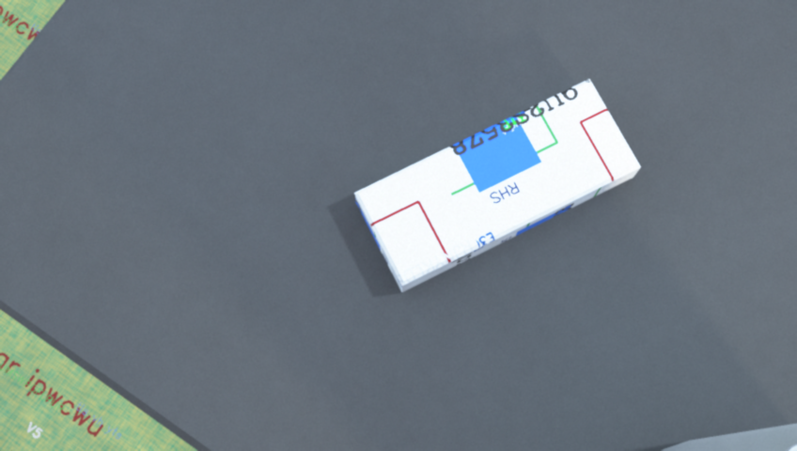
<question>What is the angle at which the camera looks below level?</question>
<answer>77°</answer>
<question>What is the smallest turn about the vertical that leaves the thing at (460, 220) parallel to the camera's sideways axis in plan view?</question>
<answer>27°</answer>
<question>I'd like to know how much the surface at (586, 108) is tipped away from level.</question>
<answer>0°</answer>
